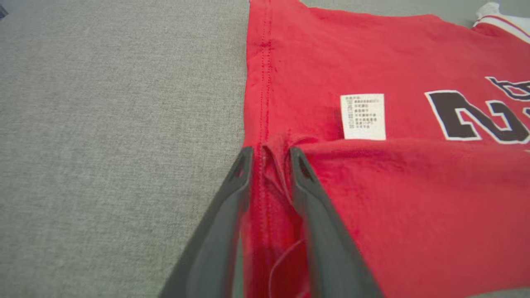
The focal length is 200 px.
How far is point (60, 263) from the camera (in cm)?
9.5
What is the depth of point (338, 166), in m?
0.119
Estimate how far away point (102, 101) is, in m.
0.139
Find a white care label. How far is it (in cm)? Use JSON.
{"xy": [361, 106], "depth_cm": 12.7}
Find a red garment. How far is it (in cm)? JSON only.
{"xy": [427, 189], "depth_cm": 11.7}
